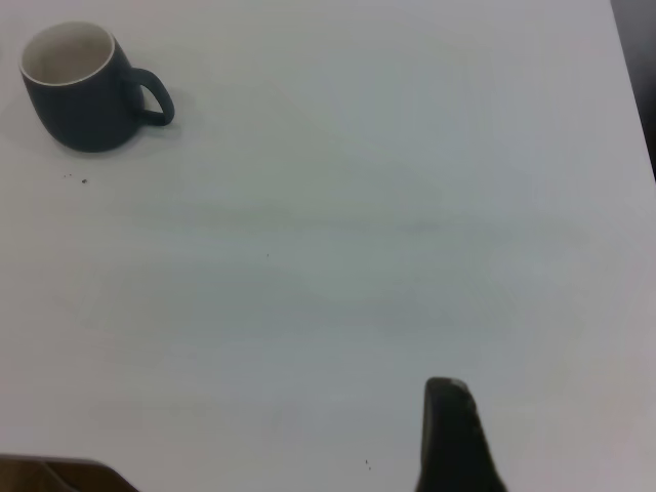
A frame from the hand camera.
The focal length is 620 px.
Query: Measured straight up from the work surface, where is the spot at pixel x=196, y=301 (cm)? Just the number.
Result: 0.0
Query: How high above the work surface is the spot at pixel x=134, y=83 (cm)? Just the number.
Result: 5.3
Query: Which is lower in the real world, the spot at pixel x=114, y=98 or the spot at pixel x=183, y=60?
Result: spot at pixel x=183, y=60
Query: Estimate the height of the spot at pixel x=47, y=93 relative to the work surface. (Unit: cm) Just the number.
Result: 7.8
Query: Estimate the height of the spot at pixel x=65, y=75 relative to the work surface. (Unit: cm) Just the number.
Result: 5.8
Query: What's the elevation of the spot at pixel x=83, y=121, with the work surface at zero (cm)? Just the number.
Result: 4.6
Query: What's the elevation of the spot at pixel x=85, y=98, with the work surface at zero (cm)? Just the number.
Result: 7.0
